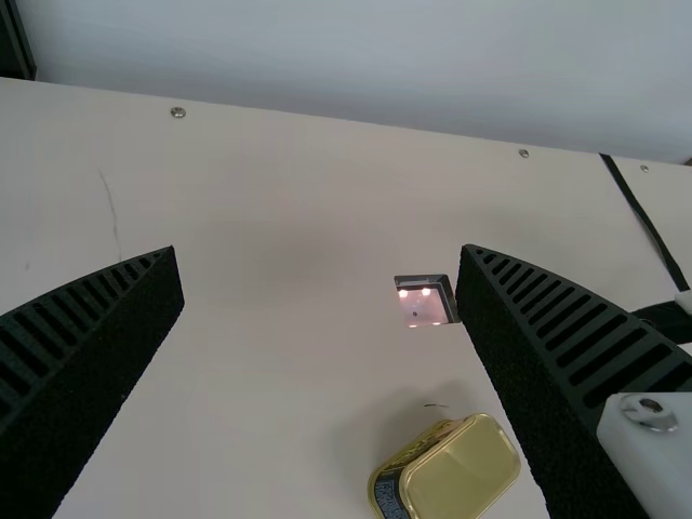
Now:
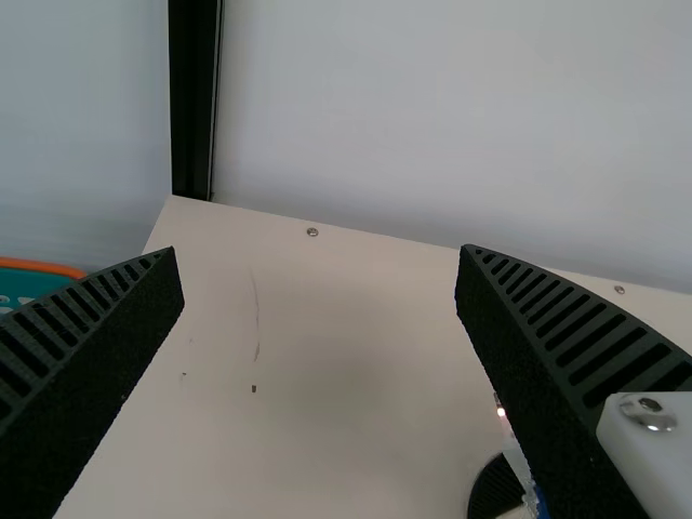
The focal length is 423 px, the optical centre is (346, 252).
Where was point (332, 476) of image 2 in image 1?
[221, 391]
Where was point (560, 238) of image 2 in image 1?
[466, 101]
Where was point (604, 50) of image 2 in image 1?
out of view
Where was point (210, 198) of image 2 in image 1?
[31, 75]
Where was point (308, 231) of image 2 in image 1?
[172, 112]
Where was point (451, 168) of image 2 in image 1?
[340, 20]
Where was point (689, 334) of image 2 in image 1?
[581, 193]
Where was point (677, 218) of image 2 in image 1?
[582, 72]
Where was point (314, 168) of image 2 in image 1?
[166, 26]
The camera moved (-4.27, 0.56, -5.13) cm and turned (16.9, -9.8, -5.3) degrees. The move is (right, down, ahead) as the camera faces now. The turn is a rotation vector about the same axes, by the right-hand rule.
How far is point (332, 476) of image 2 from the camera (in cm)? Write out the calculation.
Same point in image 1: (221, 391)
Lens distortion: small
With the camera's turn undone = (221, 391) rotated by (-16.9, 9.8, 5.3) degrees = (265, 528)
Parallax in x = 265 - 332 = -67 px
Pixels from centre = 265 - 346 = -81 px
Depth = (focal length * move right - pixels from centre * move ahead) / parallax = (423 * (-4.27) - (-81) * (-5.13)) / (-67) = (-1806.21 - 415.53) / (-67) = -2221.74 / (-67) = 33.2 cm
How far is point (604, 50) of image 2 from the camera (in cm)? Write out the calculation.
Same point in image 1: out of view, so can't triangulate
Depth by eye ~ 43.0 cm
